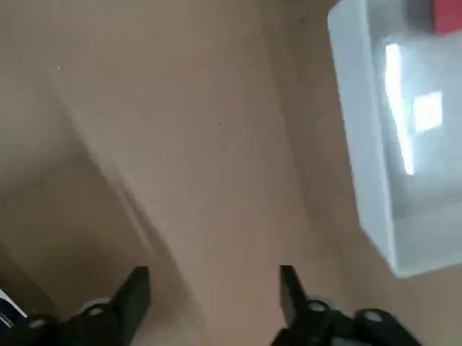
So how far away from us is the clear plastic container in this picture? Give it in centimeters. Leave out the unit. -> 35.1
